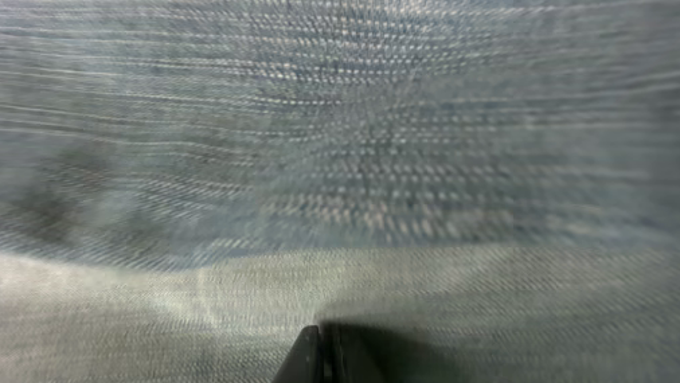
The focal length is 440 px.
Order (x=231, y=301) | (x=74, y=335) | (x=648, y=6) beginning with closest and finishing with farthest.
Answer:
(x=648, y=6) → (x=231, y=301) → (x=74, y=335)

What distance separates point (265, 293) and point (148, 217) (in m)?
0.034

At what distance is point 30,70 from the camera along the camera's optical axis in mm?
105

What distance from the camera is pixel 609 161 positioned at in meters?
0.076

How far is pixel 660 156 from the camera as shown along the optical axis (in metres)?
0.074

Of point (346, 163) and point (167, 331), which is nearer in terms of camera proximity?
point (346, 163)

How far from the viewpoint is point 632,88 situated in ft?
0.239

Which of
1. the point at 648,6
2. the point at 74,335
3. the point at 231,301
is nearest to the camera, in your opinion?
the point at 648,6

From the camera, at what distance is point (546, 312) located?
8.3 centimetres

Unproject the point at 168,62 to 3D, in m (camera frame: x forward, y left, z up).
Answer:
(0.096, 0.038, 0.029)

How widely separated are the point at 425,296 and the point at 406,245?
0.011m

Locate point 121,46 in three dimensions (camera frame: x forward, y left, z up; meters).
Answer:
(0.097, 0.049, 0.033)

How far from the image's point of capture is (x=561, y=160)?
78 mm

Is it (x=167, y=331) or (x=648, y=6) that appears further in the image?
(x=167, y=331)

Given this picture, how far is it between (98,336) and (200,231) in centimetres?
5.0

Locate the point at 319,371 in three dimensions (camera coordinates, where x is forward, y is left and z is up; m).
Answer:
(0.076, 0.004, -0.031)

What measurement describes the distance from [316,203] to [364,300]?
0.92 inches

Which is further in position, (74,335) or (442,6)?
(74,335)

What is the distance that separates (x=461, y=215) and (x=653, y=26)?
0.044 metres

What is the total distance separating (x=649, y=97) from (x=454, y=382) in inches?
2.56

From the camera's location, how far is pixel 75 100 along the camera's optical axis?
0.341ft

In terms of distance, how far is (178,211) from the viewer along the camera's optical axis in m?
0.103

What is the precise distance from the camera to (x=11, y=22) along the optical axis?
103 millimetres
